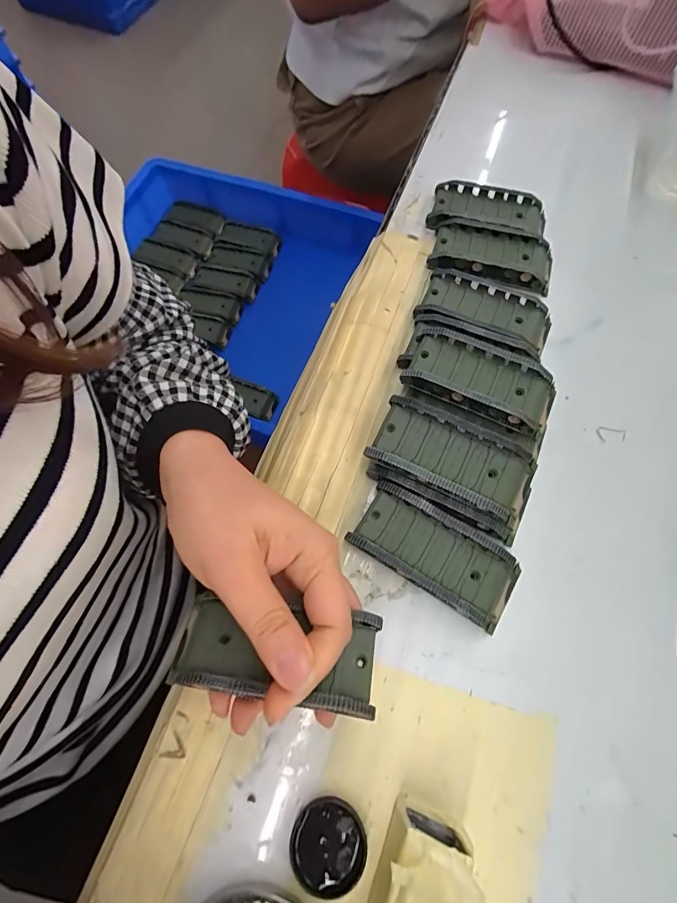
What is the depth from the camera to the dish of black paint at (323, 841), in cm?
19.3
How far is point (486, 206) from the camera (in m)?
0.333
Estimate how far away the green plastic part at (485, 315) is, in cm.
30.3
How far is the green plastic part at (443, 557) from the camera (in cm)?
23.8
